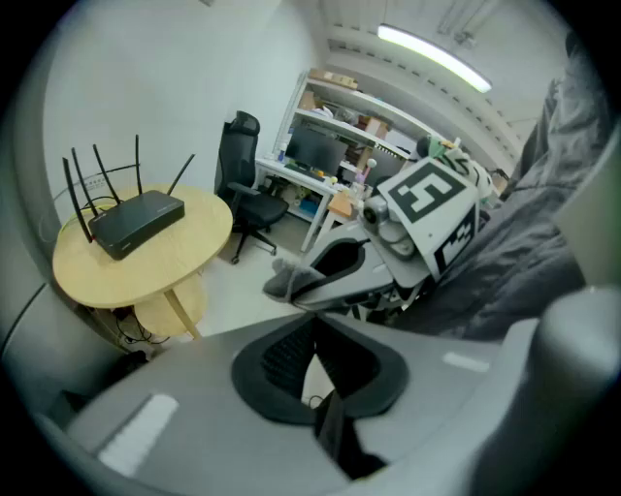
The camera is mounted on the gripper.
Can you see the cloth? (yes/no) yes
